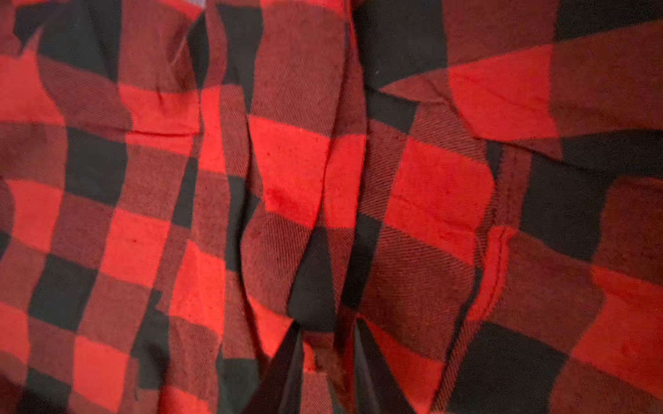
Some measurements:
Depth-wise, the spot at x=119, y=228 or the spot at x=448, y=168: which comes first?
Answer:
the spot at x=448, y=168
Can you estimate how far the spot at x=226, y=185 is from the spot at x=119, y=228? I need it in cm. A rough figure will do.
Answer:
8cm
How far into the scene is the spot at x=226, y=185, counting from the camera? I need it in cm. A rough figure will do.
Answer:
11cm
Camera-to-spot at x=320, y=257 range? I need it in cm. A rough figure will do.
Answer:
10cm
